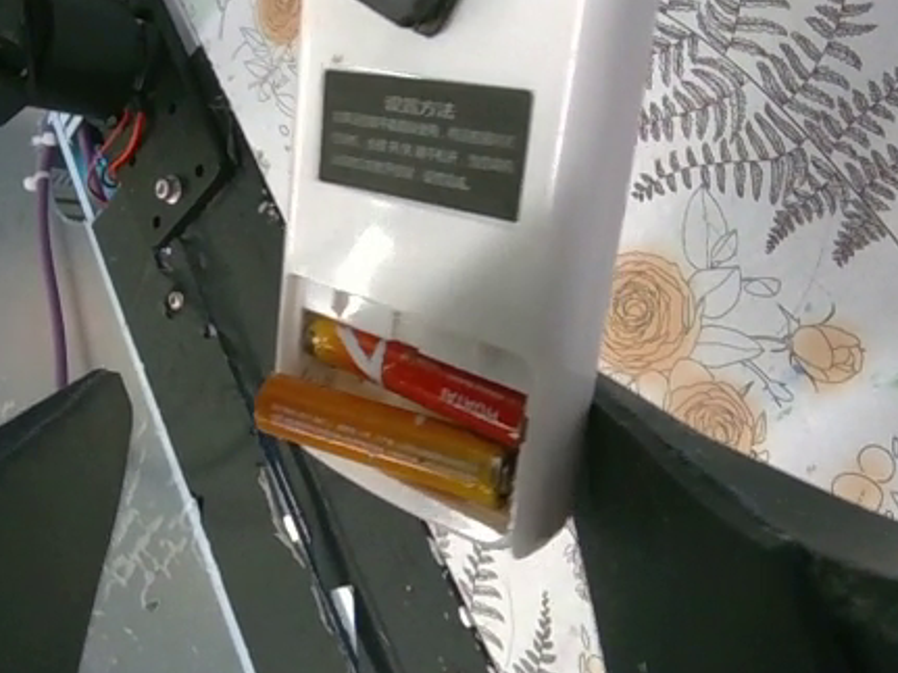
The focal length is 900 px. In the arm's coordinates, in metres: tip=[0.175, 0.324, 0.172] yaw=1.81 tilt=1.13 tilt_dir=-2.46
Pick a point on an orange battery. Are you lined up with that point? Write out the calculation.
Orange battery: at (407, 444)
Going straight down, the gripper lands at: (341, 383)
Error right in the picture: about 0.017 m
Error up in the picture: about -0.009 m
Picture right, in the arm's axes = (cos(yaw), sin(yaw)) = (cos(1.81), sin(1.81)) = (-0.237, 0.972)
Picture up, in the arm's axes = (-sin(yaw), cos(yaw)) = (-0.972, -0.237)
Move = error right * picture right + error up * picture up = 0.017 * (-0.237, 0.972) + (-0.009) * (-0.972, -0.237) = (0.005, 0.019) m
Target = tip + move = (0.175, 0.324) + (0.005, 0.019) = (0.180, 0.343) m
Distance to move = sqrt(0.005^2 + 0.019^2) = 0.01965 m
Lined up (within 0.02 m)? 0.01965 < 0.02, so yes
